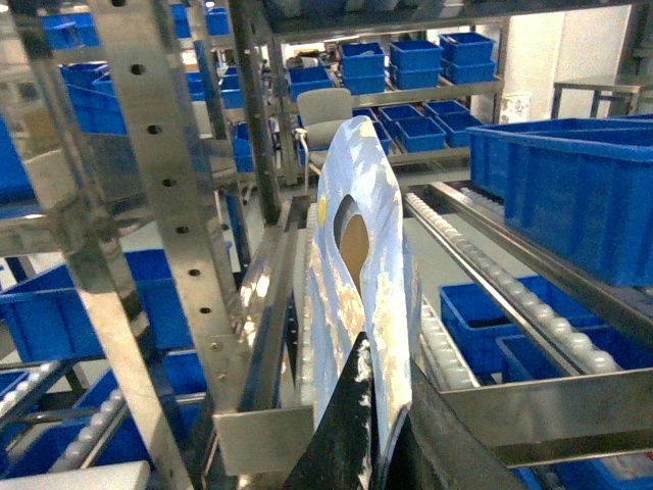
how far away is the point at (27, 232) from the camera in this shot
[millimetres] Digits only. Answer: 362
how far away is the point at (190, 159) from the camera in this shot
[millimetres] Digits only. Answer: 370
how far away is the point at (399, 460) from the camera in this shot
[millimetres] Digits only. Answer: 75
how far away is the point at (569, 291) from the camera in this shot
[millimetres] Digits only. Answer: 584
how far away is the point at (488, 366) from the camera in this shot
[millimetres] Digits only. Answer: 1200
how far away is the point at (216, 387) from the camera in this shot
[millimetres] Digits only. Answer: 494
